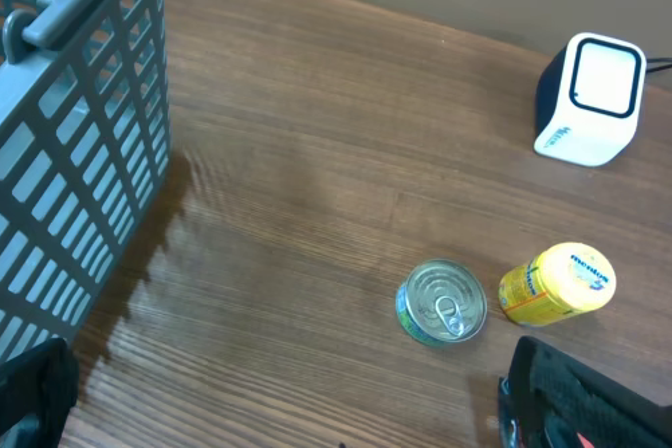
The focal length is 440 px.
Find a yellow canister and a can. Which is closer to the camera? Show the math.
Yellow canister: pixel (557, 287), depth ≈ 34.7 cm
Can: pixel (441, 302), depth ≈ 38.9 cm
Depths: 34.7 < 38.9
Answer: yellow canister
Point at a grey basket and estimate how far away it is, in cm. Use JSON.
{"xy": [15, 180], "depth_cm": 19.7}
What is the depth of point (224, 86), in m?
0.518
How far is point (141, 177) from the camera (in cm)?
35.3
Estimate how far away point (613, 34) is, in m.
0.556
